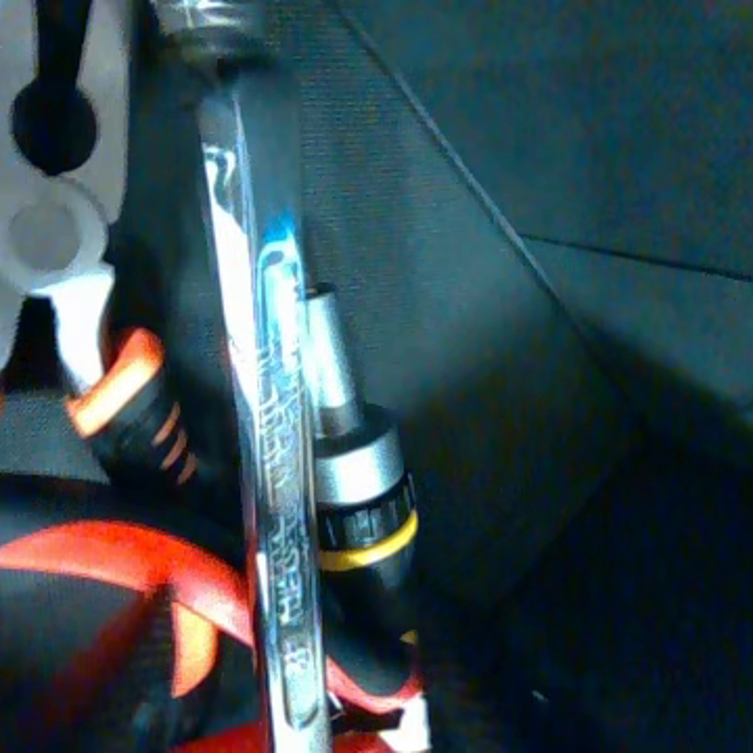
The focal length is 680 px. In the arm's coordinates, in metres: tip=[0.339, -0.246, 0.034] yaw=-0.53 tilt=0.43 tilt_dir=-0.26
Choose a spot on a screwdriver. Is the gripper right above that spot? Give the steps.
Screwdriver: pixel (350, 452)
Spot straight below the gripper: (288, 609)
Gap right in the image ≈ 0.019 m
Gap up in the image ≈ 0.012 m
Image right, in the arm's axes = (cos(yaw), sin(yaw)) = (cos(-0.53), sin(-0.53)) = (0.863, -0.506)
Image up, in the arm's axes = (-sin(yaw), cos(yaw)) = (0.506, 0.863)
Move = gap right × image right + gap up × image up = 0.019 × (0.863, -0.506) + 0.012 × (0.506, 0.863) = (0.022, 0.001) m
Target = tip + move = (0.339, -0.246) + (0.022, 0.001) = (0.361, -0.245) m
Length of the move = √(0.022² + 0.001²) = 0.022 m
Lined up (within 0.02 m)? 0.022 ≥ 0.02, so no
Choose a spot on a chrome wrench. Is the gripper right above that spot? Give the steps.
Chrome wrench: pixel (266, 419)
Spot straight below the gripper: (288, 609)
Gap right in the image ≈ -0.002 m
Gap up in the image ≈ 0.029 m
Image right, in the arm's axes = (cos(yaw), sin(yaw)) = (cos(-0.53), sin(-0.53)) = (0.863, -0.506)
Image up, in the arm's axes = (-sin(yaw), cos(yaw)) = (0.506, 0.863)
Move = gap right × image right + gap up × image up = -0.002 × (0.863, -0.506) + 0.029 × (0.506, 0.863) = (0.013, 0.026) m
Target = tip + move = (0.339, -0.246) + (0.013, 0.026) = (0.352, -0.220) m
Length of the move = √(0.013² + 0.026²) = 0.029 m
Lined up (within 0.02 m)? 0.029 ≥ 0.02, so no
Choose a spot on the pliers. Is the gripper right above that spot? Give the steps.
Pliers: pixel (49, 231)
Spot straight below the gripper: (288, 609)
Gap right in the image ≈ -0.025 m
Gap up in the image ≈ 0.050 m
Image right, in the arm's axes = (cos(yaw), sin(yaw)) = (cos(-0.53), sin(-0.53)) = (0.863, -0.506)
Image up, in the arm's axes = (-sin(yaw), cos(yaw)) = (0.506, 0.863)
Move = gap right × image right + gap up × image up = -0.025 × (0.863, -0.506) + 0.050 × (0.506, 0.863) = (0.004, 0.056) m
Target = tip + move = (0.339, -0.246) + (0.004, 0.056) = (0.343, -0.190) m
Length of the move = √(0.004² + 0.056²) = 0.056 m
Lined up (within 0.02 m)? 0.056 ≥ 0.02, so no
